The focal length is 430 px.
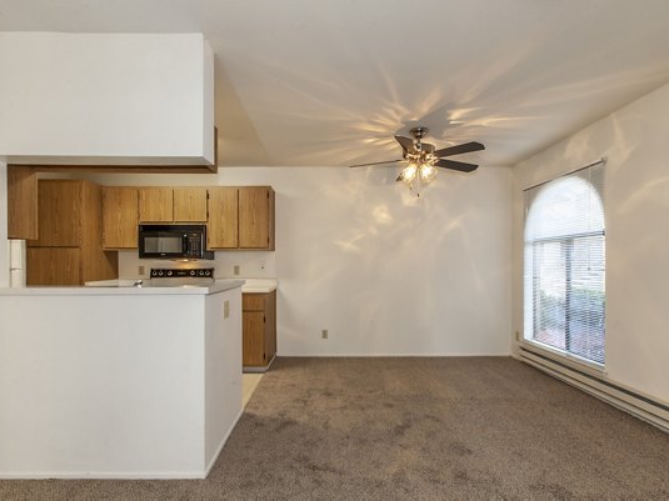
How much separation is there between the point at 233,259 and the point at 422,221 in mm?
2460

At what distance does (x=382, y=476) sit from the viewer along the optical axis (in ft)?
7.85

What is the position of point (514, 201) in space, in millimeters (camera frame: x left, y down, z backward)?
(-2301, -624, -5540)

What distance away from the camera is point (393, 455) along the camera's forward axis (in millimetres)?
2646

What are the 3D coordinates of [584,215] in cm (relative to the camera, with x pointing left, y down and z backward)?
(-236, -33, -411)

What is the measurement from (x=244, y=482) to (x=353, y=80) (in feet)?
8.44

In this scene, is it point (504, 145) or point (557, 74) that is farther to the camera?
point (504, 145)

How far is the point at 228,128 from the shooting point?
3.92 m

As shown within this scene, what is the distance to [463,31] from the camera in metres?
2.34

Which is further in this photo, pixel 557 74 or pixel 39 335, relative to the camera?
pixel 557 74

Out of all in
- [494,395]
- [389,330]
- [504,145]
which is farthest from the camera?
[389,330]

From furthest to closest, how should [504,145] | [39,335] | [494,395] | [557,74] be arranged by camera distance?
[504,145] → [494,395] → [557,74] → [39,335]

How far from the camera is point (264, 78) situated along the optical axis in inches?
113

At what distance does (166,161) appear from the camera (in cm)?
250

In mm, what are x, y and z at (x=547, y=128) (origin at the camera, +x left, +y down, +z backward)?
(-1966, -1135, -4018)

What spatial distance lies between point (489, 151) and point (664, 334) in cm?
248

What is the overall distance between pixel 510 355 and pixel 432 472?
3.48 m

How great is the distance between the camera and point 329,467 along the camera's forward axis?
2.48 meters

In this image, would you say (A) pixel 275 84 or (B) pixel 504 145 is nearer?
(A) pixel 275 84

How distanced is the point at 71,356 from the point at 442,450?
2.27 meters

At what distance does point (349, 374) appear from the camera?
15.0 ft

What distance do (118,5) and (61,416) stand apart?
7.16 ft

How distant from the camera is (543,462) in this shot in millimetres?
2569
